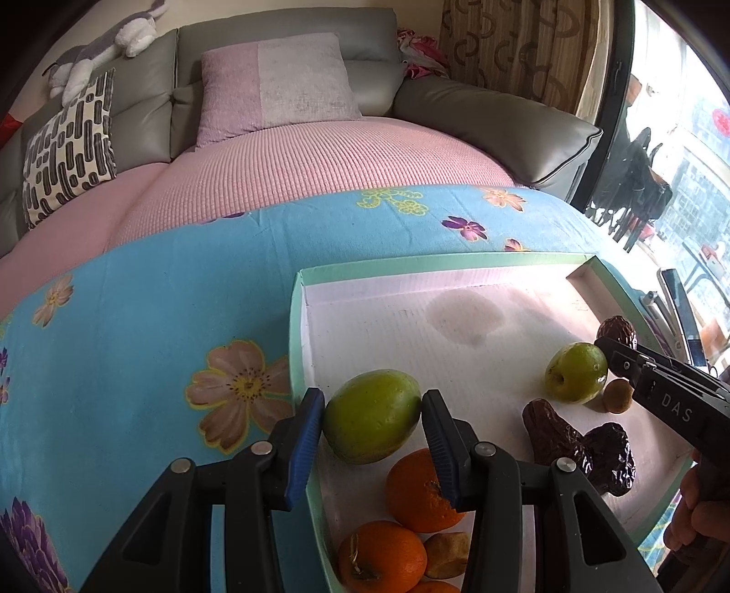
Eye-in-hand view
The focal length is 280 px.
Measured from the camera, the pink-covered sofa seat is 0.336 metres away.
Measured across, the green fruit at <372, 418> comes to 0.046 metres.
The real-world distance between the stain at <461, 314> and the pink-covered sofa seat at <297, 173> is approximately 0.295 metres.
